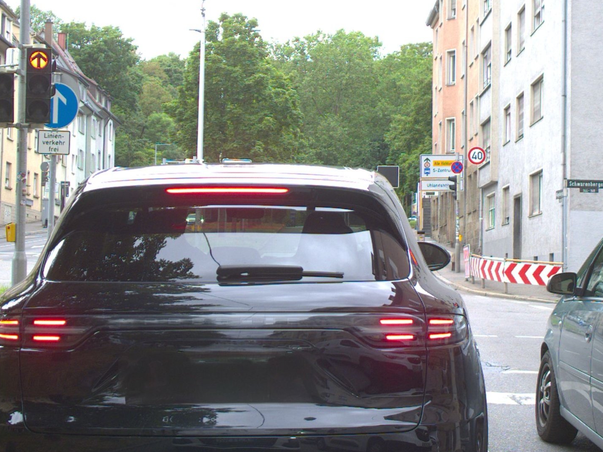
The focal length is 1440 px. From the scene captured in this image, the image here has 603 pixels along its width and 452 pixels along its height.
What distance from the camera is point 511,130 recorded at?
50077 mm

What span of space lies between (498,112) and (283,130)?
1386 cm

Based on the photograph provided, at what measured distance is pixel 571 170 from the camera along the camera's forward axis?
3789cm

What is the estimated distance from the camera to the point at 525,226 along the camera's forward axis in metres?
46.2

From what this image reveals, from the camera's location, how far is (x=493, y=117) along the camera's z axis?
177 ft

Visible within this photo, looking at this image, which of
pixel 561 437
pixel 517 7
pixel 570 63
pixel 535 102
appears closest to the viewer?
pixel 561 437

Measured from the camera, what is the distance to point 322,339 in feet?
15.9

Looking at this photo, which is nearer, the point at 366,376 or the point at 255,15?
the point at 366,376

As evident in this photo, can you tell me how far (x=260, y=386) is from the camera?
4.91 metres

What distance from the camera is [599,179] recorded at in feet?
118

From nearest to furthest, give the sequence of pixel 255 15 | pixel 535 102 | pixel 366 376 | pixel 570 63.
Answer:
pixel 366 376
pixel 570 63
pixel 535 102
pixel 255 15

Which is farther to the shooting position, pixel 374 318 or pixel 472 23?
pixel 472 23

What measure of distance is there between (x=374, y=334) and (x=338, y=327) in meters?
0.13

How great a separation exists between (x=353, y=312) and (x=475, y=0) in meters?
59.1

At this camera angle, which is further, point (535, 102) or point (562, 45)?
point (535, 102)

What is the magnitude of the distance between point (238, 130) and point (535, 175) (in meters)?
20.3

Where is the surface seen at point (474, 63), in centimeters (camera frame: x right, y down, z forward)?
(753, -702, 6267)

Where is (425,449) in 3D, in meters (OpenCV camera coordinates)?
(0.43, 0.77, 5.03)

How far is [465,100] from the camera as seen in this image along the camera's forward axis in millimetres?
64465

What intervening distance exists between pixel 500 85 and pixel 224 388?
160 ft

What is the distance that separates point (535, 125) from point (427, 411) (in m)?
39.7

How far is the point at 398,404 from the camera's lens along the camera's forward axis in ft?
15.8

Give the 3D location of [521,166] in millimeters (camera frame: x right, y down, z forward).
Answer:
(7270, -1934, 47512)
